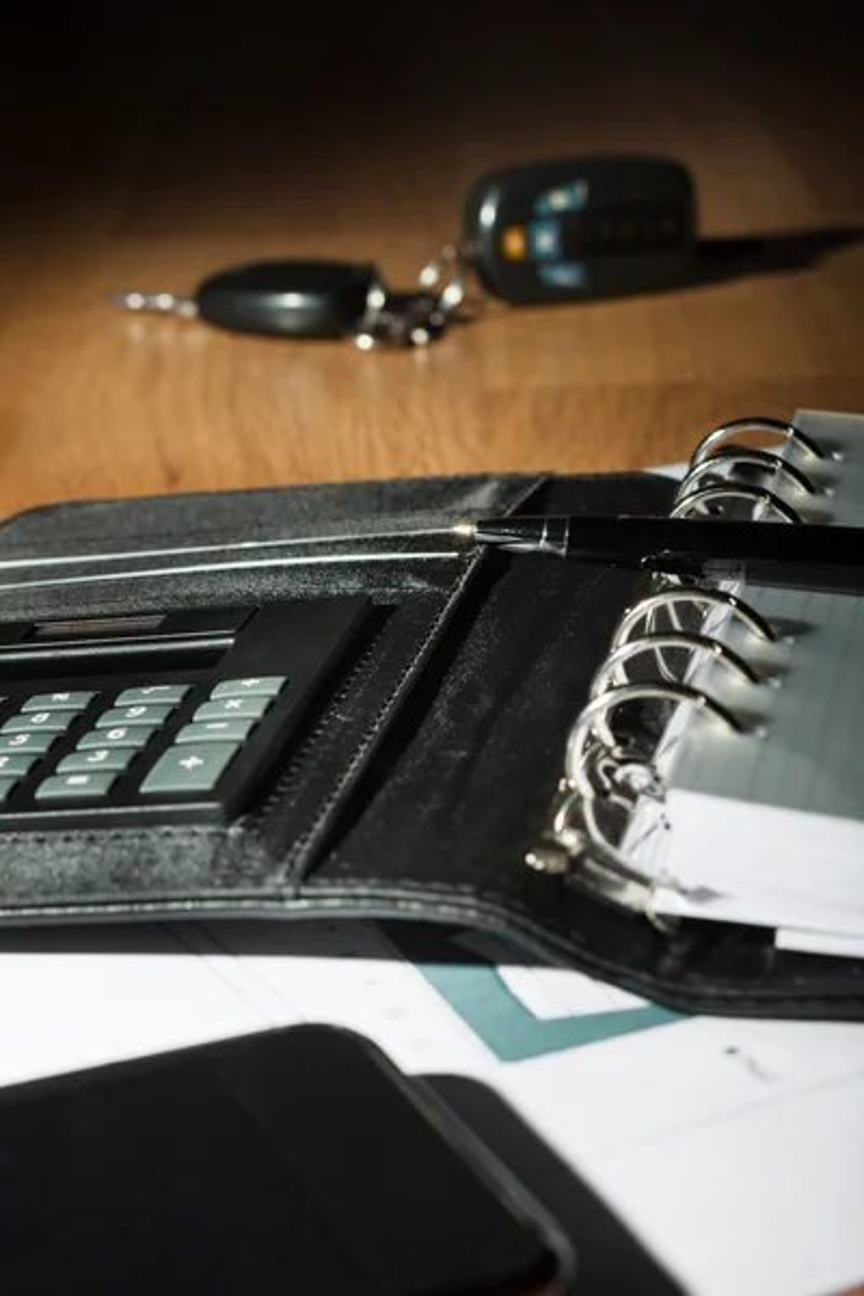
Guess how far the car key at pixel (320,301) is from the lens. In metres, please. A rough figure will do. 0.77 m
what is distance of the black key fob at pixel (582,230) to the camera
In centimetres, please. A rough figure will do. 79 cm
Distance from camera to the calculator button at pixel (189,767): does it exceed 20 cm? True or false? true
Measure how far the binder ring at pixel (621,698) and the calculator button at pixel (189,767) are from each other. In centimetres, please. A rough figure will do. 7 cm
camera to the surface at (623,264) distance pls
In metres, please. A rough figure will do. 0.79 m
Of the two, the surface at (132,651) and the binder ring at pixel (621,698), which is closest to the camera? the binder ring at pixel (621,698)
